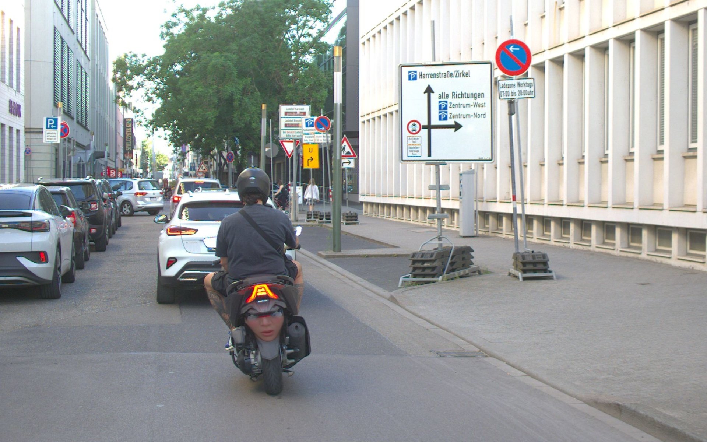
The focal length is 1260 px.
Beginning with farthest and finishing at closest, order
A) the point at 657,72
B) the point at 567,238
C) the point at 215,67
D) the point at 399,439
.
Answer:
the point at 215,67 → the point at 567,238 → the point at 657,72 → the point at 399,439

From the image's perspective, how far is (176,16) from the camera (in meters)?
71.6

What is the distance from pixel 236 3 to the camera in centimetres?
6656

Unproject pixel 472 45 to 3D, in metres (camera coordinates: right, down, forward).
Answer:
(3.29, -4.59, 34.10)

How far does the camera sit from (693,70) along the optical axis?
65.4 ft

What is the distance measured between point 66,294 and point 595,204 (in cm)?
1099

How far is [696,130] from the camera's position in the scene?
65.4 feet

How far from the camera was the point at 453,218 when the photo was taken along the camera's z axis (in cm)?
3797

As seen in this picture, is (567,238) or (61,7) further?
(61,7)

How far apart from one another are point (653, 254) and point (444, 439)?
1430 centimetres

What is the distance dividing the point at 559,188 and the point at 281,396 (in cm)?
1818

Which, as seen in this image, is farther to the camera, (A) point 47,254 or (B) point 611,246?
(B) point 611,246

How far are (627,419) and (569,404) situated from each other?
0.82 m

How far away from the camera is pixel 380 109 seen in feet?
167

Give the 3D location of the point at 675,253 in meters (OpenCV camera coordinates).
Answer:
(5.31, 0.61, 20.66)

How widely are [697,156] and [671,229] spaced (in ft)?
5.91

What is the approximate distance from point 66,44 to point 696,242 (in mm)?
50501

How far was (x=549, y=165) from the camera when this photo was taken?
90.8 feet

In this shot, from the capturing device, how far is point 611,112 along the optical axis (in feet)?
78.0

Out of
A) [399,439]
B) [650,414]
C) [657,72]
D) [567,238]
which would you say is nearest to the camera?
[399,439]

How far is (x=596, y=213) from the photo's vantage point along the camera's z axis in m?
24.0

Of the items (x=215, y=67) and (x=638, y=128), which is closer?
(x=638, y=128)

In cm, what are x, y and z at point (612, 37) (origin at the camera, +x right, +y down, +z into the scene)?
(477, -325, 2305)
